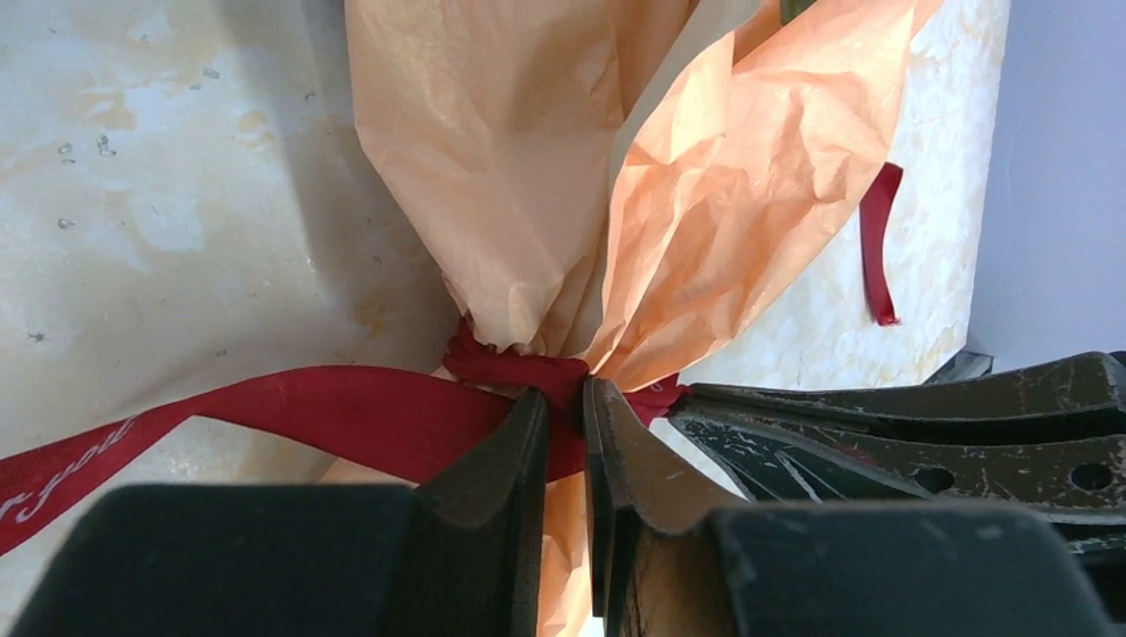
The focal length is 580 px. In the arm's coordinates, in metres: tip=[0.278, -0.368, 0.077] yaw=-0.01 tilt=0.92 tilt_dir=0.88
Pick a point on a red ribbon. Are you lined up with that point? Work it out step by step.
Red ribbon: pixel (392, 418)
Going straight down, the gripper lands at: (461, 348)
Gap right in the picture ≈ -0.040 m
Gap up in the picture ≈ -0.003 m
Picture right, in the arm's axes = (cos(yaw), sin(yaw)) = (cos(-0.01), sin(-0.01)) = (1.000, -0.010)
Picture up, in the arm's axes = (-sin(yaw), cos(yaw)) = (0.010, 1.000)
Move = gap right × picture right + gap up × picture up = -0.040 × (1.000, -0.010) + (-0.003) × (0.010, 1.000) = (-0.040, -0.003) m
New position = tip + move = (0.278, -0.368) + (-0.040, -0.003) = (0.238, -0.371) m
Length of the move = √((-0.040)² + (-0.003)²) = 0.040 m
Lined up (within 0.02 m)? 0.040 ≥ 0.02, so no
